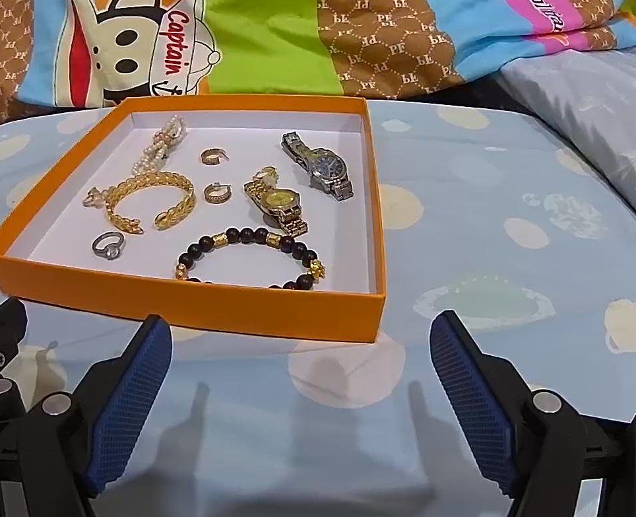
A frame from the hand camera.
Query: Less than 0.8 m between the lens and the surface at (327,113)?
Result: Yep.
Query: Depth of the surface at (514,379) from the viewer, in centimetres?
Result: 8.1
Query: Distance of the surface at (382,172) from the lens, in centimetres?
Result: 28.1
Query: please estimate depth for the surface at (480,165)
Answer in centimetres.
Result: 29.2
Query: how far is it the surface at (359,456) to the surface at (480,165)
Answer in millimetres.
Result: 236
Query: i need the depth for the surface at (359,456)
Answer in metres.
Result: 0.141
